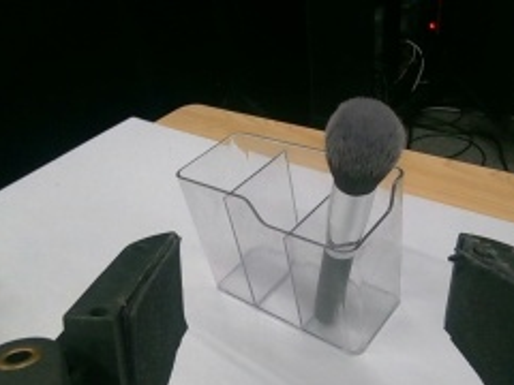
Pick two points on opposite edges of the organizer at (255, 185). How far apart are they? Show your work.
Physical span ≈ 13.6 cm
Opposite edges: (192, 215), (399, 267)
Apparent span = √((399 - 192)² + (267 - 215)²) = 213 px
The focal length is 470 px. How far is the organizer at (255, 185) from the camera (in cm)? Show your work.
Distance from the camera = focal length × physical span / apparent span = 470 × 13.6 / 213 = 30.0 cm
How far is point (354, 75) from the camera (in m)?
1.51
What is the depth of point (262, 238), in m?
0.27
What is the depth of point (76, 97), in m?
1.17
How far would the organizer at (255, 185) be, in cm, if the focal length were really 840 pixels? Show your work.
Distance from the camera = focal length × physical span / apparent span = 840 × 13.6 / 213 = 53.6 cm
